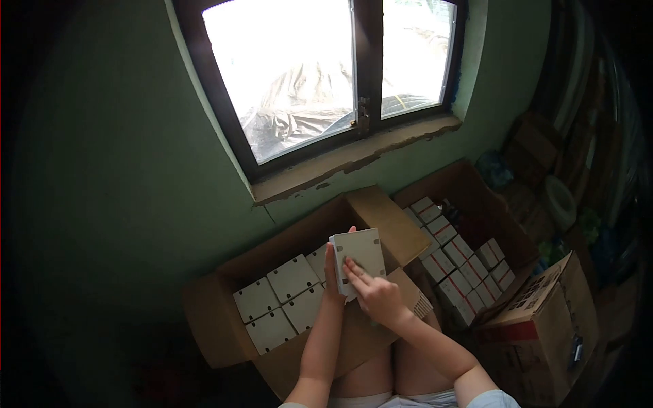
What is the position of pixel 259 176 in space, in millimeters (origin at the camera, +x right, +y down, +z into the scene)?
(-206, -87, 564)

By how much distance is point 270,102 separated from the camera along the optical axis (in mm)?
1808

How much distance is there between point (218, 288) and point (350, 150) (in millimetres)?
565

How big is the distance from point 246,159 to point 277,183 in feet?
0.351

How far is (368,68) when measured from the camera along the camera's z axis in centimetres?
45.4

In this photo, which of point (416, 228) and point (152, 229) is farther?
point (416, 228)

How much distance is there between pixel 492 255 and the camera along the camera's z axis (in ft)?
2.444

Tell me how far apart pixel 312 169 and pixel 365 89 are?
0.892 ft

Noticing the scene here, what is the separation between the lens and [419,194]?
0.928 metres

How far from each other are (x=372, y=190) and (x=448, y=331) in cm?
64.7

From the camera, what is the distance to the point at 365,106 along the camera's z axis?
54.8cm

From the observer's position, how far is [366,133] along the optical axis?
628 mm

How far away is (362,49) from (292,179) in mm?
393

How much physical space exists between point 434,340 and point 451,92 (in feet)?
2.691

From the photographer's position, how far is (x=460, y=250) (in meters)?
0.786

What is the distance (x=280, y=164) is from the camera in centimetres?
59.5

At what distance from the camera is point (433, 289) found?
0.715 metres

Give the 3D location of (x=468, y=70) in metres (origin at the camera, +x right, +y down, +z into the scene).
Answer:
(0.491, -0.496, 0.516)

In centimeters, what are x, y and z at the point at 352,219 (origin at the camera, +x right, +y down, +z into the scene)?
(5.7, 3.4, 59.4)
